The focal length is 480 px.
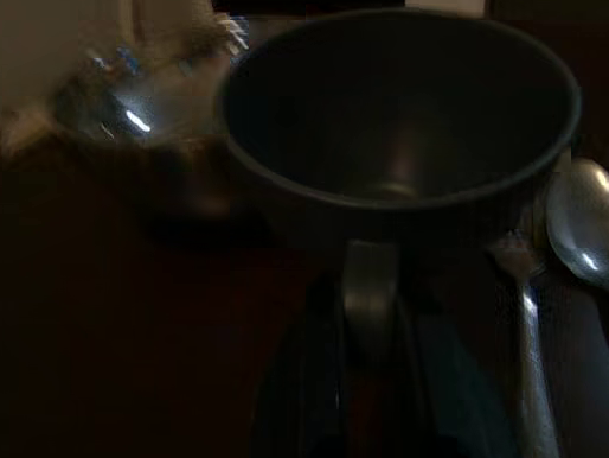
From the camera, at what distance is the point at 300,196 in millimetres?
119

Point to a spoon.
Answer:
[596, 222]

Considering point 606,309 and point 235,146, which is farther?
point 606,309

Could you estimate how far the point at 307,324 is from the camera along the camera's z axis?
92mm

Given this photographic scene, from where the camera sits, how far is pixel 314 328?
9.0 cm

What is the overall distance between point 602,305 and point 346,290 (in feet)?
0.523

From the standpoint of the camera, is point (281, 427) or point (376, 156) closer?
point (281, 427)

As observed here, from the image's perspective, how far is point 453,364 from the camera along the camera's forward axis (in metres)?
0.085

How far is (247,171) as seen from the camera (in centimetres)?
11.7

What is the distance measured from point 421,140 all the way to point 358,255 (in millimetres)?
82

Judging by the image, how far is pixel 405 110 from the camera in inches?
6.33

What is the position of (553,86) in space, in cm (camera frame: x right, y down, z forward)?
(6.4, -3.6, 12.2)

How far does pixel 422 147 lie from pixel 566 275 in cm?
10.1

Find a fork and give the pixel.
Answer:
(526, 300)

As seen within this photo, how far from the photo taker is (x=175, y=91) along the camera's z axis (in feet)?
1.053

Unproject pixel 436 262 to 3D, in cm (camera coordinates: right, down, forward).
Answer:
(3.6, 0.9, 13.2)

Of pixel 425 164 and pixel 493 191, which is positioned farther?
pixel 425 164

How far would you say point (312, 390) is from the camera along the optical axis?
7.3cm
